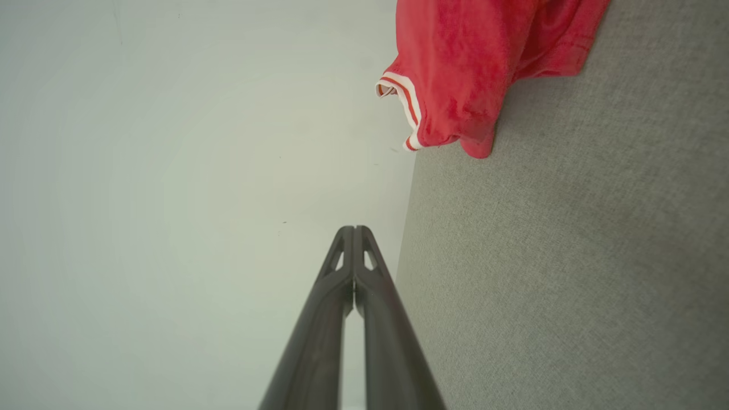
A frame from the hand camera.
Find the distance between the wall at x=171, y=170 and the surface at x=251, y=72. (Unit: centimeters) -> 23.9
What is the direct line distance between the garment at x=455, y=62 and the surface at x=79, y=326 in centimeters? -> 90.9
Determine whether the wall at x=171, y=170 is positioned at a distance of less than 29 cm from the camera. -> No
